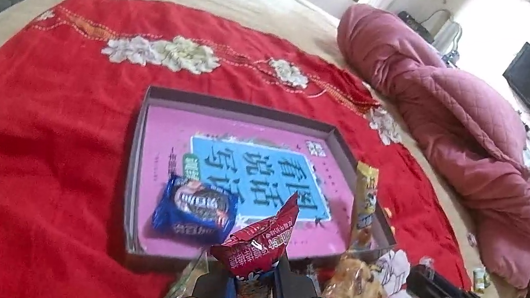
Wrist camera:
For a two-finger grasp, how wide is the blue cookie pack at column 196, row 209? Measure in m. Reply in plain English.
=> The blue cookie pack at column 196, row 209 is roughly 0.071 m across.
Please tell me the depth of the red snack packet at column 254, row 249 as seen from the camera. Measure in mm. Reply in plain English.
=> Along the camera's viewing axis, the red snack packet at column 254, row 249 is 94 mm out.
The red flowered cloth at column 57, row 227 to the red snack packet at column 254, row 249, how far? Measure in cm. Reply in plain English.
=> Going straight from the red flowered cloth at column 57, row 227 to the red snack packet at column 254, row 249 covers 18.9 cm.
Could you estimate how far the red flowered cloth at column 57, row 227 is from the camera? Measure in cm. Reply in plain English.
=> The red flowered cloth at column 57, row 227 has a depth from the camera of 18.1 cm.
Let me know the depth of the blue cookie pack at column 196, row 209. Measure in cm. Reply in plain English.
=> From the viewpoint of this photo, the blue cookie pack at column 196, row 209 is 22.8 cm away.
